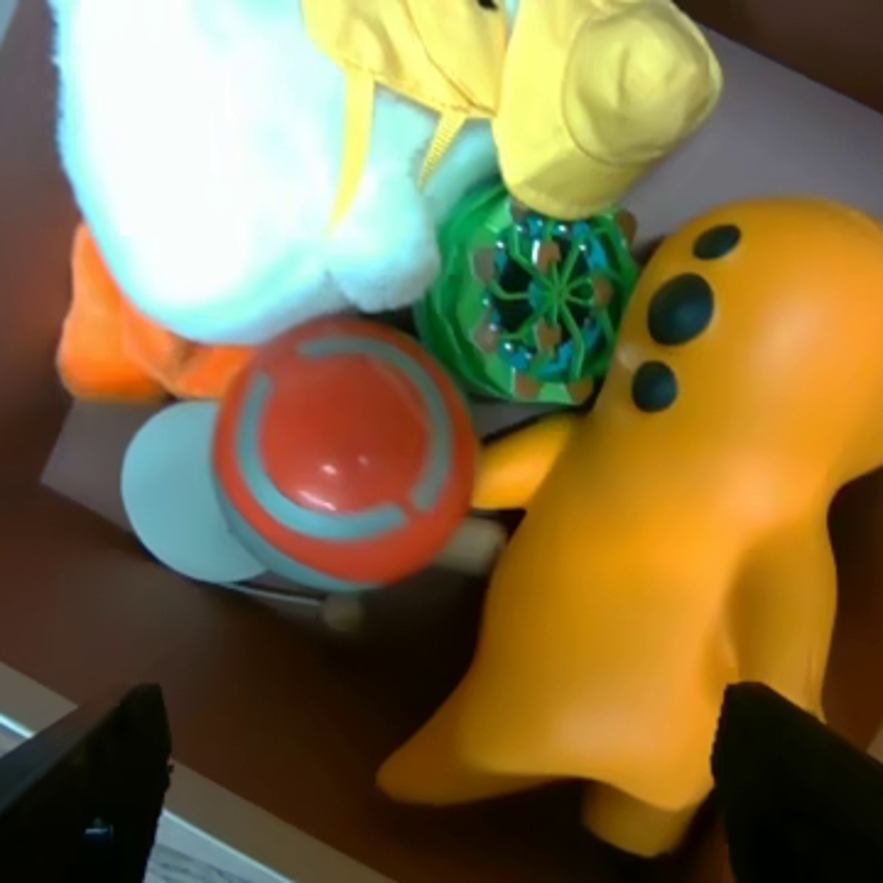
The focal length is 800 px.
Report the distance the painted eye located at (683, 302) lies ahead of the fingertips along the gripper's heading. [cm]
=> Approx. 7.3 centimeters.
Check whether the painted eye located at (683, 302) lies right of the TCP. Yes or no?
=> yes
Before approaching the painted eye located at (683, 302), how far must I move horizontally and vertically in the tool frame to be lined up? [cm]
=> The gripper should go 4.7 centimeters right and 3.3 centimeters up.
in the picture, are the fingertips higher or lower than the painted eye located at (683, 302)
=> In the picture, the fingertips appear lower than the painted eye located at (683, 302).
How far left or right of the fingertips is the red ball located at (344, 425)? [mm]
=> Something like 16 millimeters left.
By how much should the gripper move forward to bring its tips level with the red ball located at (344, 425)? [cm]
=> 6.7 centimeters in the pointing direction.
